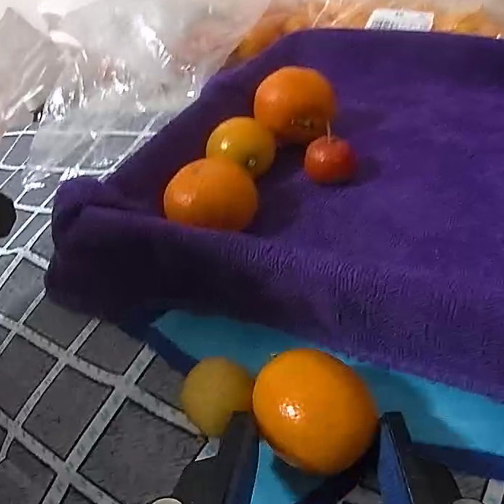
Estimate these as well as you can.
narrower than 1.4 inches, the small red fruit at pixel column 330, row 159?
Yes.
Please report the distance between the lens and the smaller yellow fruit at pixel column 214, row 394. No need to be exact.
Maybe 13 centimeters.
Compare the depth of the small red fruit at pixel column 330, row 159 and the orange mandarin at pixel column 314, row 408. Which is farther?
Looks like the small red fruit.
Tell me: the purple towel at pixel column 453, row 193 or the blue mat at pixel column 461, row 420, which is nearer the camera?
It's the blue mat.
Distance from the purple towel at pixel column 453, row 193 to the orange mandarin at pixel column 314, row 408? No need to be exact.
Approximately 12 centimeters.
